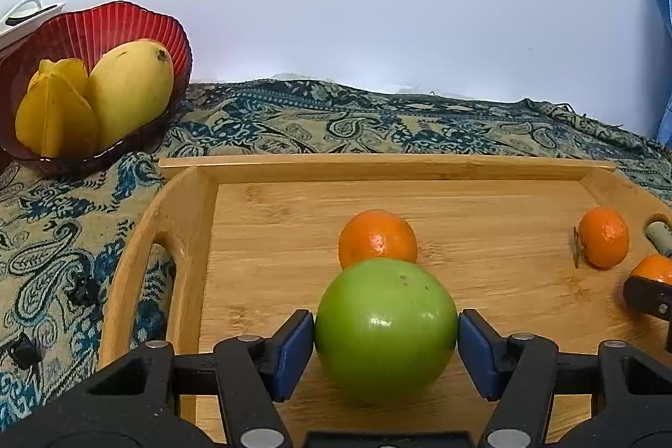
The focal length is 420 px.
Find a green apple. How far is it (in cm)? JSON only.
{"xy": [385, 322], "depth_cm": 13.2}
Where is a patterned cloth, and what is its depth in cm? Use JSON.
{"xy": [40, 238], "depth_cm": 22.7}
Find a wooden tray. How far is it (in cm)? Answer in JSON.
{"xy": [247, 228], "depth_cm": 25.1}
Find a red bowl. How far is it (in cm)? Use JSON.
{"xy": [81, 35], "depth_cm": 34.8}
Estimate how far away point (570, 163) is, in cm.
34.7
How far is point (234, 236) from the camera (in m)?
0.244
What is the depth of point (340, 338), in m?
0.135
